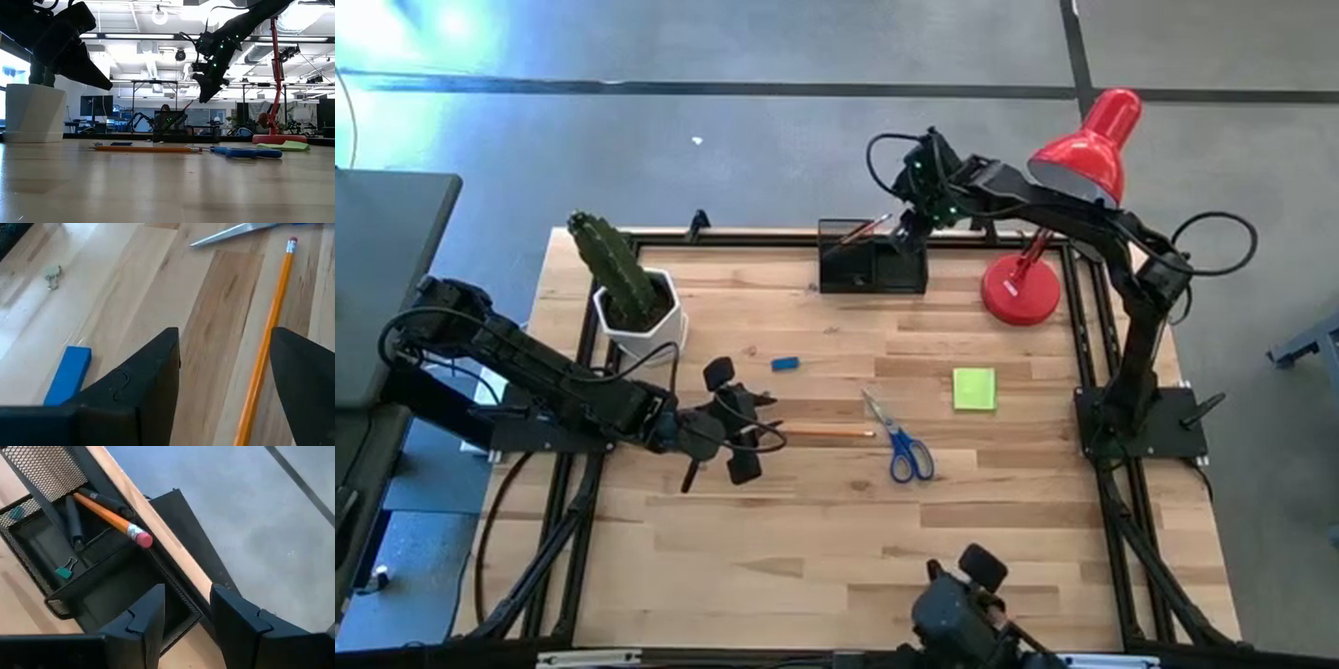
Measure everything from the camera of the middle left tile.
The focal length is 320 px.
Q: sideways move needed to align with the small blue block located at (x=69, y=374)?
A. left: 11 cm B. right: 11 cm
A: A.
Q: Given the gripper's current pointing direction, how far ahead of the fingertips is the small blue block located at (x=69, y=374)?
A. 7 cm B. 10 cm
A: B.
